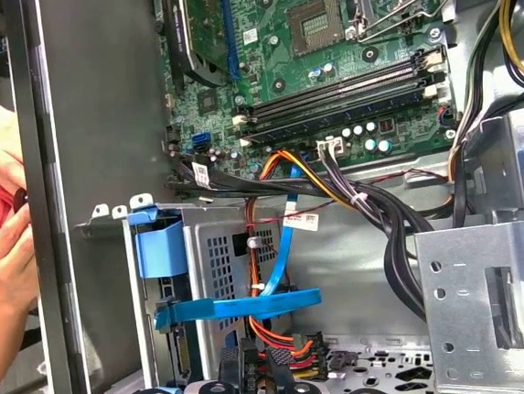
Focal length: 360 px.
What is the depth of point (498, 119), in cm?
13.1
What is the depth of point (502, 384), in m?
0.126
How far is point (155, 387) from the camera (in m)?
0.213
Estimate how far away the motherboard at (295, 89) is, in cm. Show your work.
Real size ≈ 25.3 cm
Opposite edges: (165, 89), (450, 89)
Size in pixels = 450 - 165 = 285 px
Depth = focal length * real size / size in pixels = 360 * 25.3 / 285 = 32.0 cm
